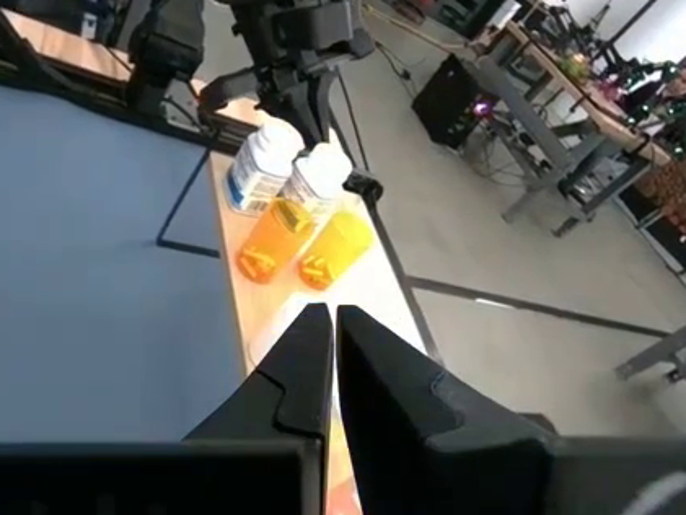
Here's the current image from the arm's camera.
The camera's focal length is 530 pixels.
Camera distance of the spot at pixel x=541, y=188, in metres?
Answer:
3.566m
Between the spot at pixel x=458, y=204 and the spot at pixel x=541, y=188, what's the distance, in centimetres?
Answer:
66.1cm
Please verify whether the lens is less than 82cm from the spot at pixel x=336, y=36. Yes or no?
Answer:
yes
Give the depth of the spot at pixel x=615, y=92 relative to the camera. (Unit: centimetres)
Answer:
380.2cm
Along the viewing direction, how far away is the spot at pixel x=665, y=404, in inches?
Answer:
120.1in
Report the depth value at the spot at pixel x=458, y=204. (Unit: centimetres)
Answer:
329.5cm
